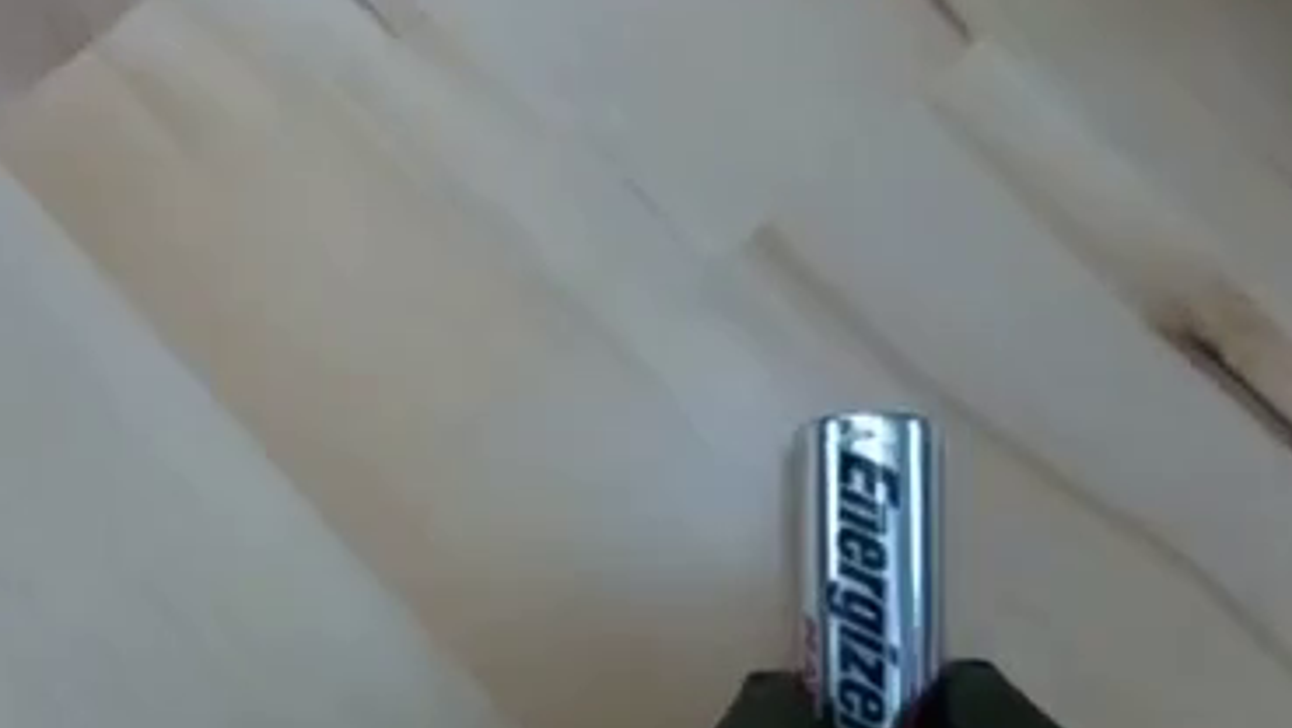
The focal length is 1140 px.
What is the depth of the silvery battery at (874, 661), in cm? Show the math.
True size ≈ 1.1 cm
Opposite edges: (810, 661), (940, 661)
Size in pixels = 940 - 810 = 130 px
Depth = focal length · true size / size in pixels = 1140 · 1.1 / 130 = 9.6 cm
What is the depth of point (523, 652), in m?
0.111
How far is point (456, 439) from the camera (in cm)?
11.3
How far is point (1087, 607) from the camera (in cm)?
11.3
